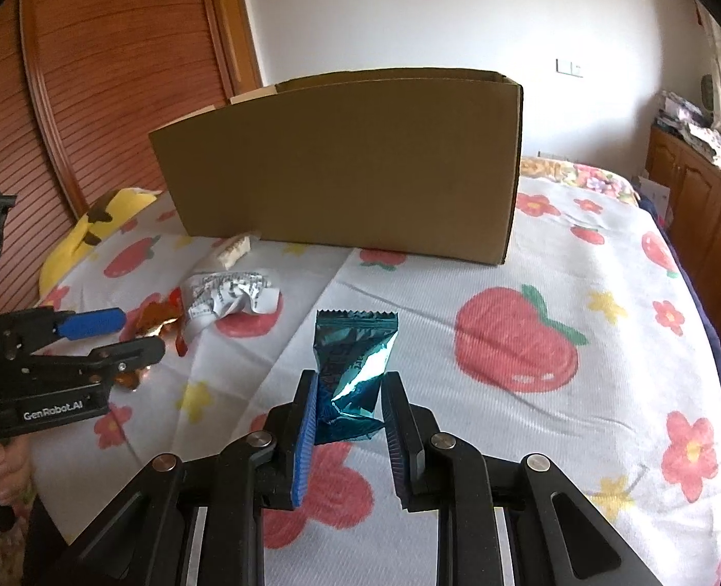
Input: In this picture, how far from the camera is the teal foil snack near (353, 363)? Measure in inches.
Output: 4.4 in
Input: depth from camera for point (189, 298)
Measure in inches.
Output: 7.6 in
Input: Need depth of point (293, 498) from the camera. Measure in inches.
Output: 2.5 in
